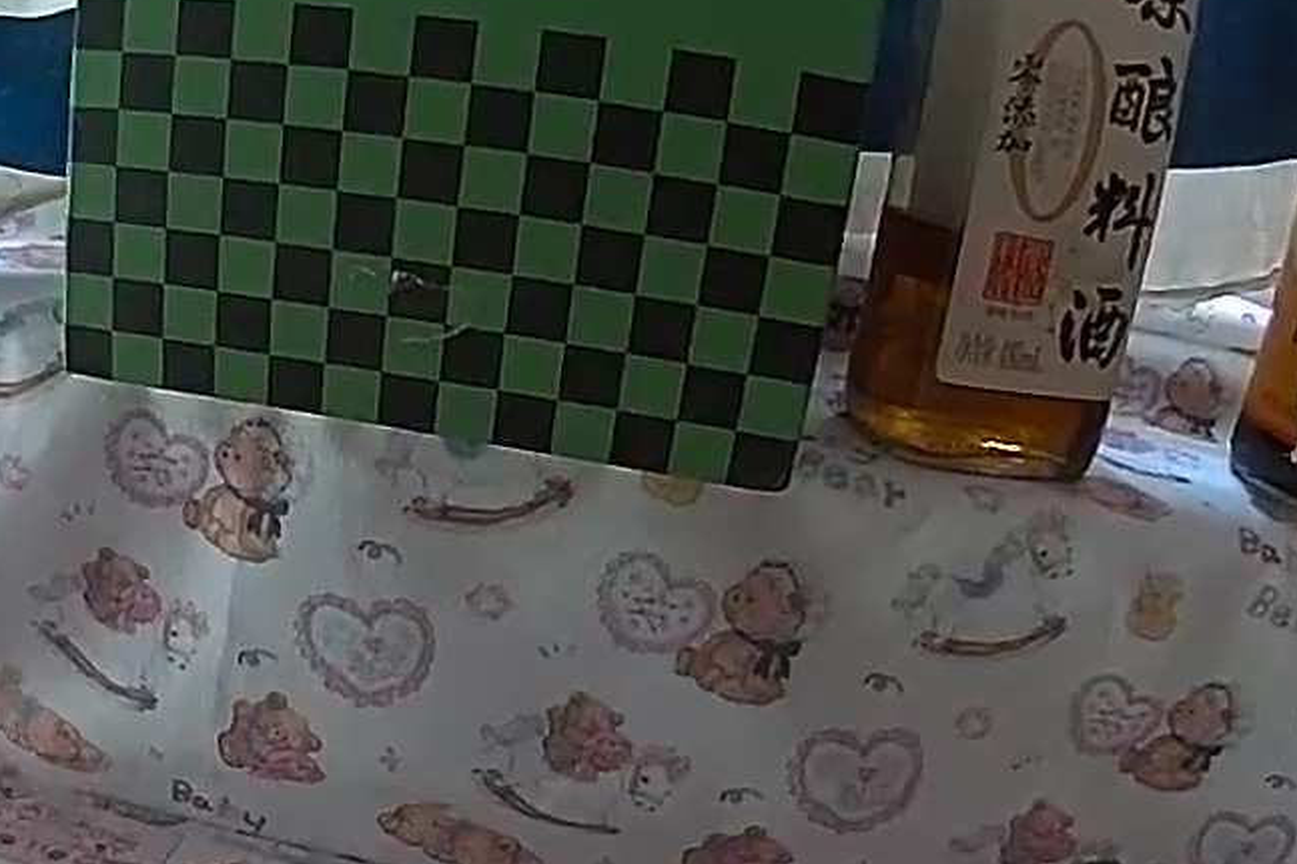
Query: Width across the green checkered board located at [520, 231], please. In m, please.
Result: Approx. 0.093 m
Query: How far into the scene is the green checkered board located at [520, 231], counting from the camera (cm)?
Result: Approx. 25.5 cm
